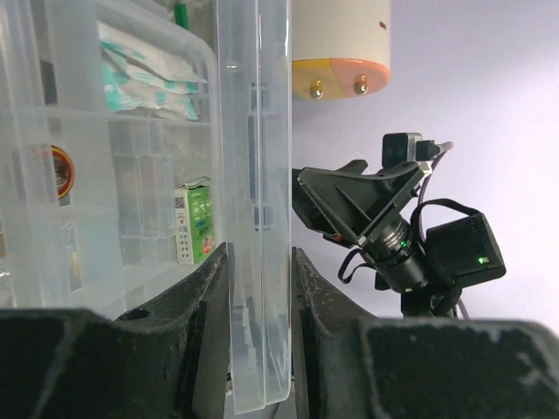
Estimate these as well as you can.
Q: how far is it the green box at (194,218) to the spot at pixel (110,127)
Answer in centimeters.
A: 8.9 cm
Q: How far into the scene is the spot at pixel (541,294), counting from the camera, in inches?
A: 28.7 in
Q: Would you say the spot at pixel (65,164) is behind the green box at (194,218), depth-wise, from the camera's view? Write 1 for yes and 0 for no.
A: 0
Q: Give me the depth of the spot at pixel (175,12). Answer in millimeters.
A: 412 mm
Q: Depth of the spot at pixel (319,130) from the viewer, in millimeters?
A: 791 mm
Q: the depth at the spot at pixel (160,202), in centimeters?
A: 21.0 cm
